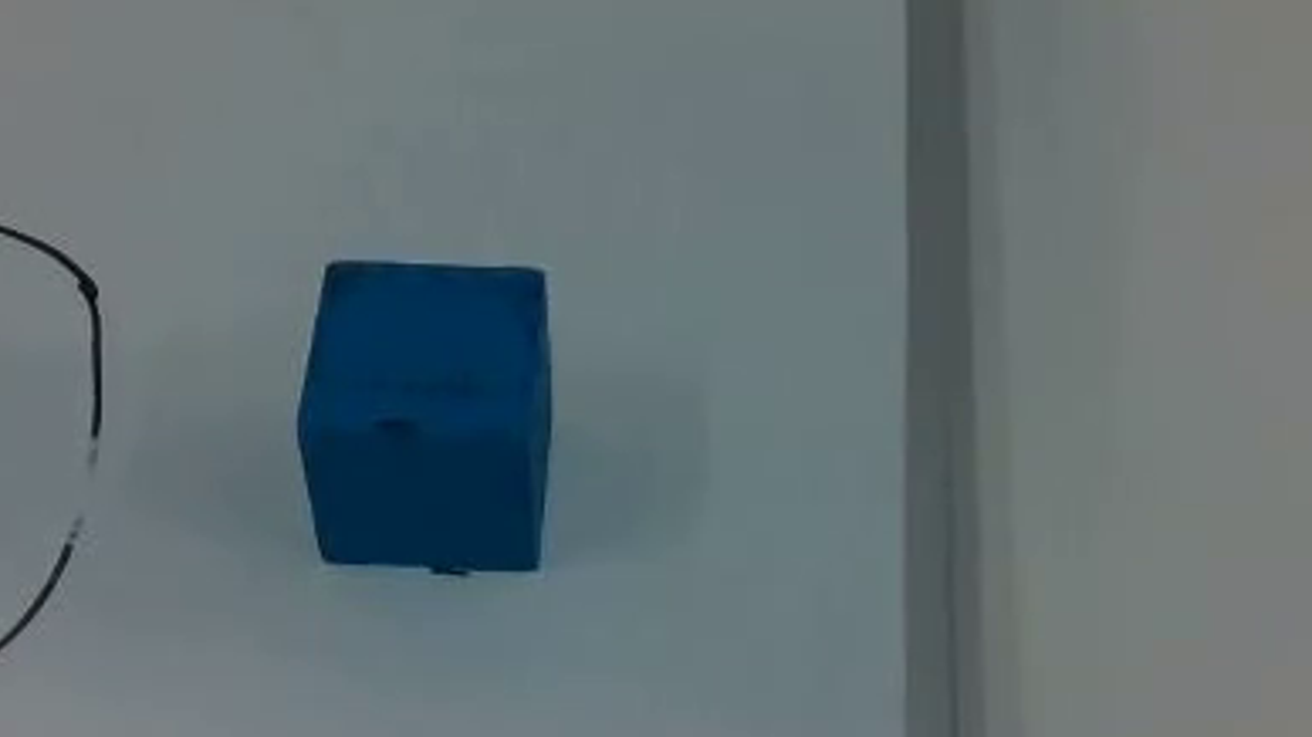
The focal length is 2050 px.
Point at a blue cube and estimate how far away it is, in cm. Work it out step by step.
Position in the image: (427, 380)
Opposite edges: (418, 565), (431, 264)
Size in pixels = sqrt((431 - 418)**2 + (565 - 264)**2) = 301 px
Actual size ~ 6.7 cm
Distance = focal length * actual size / size in pixels = 2050 * 6.7 / 301 = 45.6 cm
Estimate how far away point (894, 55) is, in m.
0.580
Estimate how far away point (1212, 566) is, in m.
0.471
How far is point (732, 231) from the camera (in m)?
0.535
